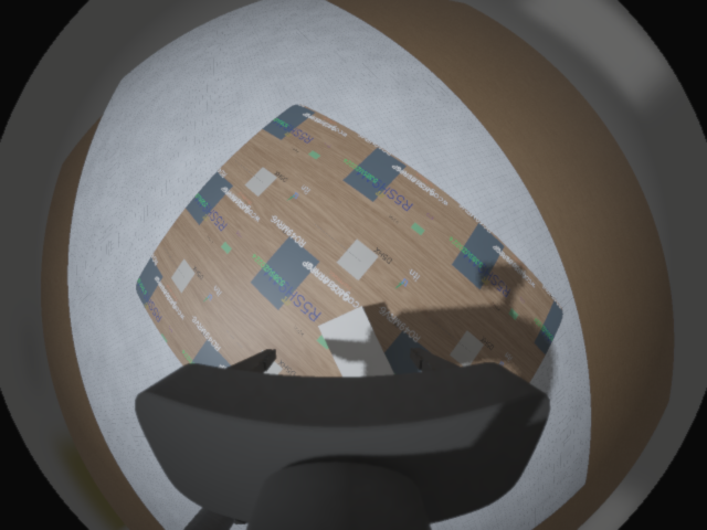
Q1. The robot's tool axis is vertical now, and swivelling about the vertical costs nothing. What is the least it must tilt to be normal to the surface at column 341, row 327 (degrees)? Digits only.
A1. 0

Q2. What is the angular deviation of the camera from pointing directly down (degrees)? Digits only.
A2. 11

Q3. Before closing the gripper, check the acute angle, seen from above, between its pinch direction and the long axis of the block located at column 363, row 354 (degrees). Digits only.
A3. 66

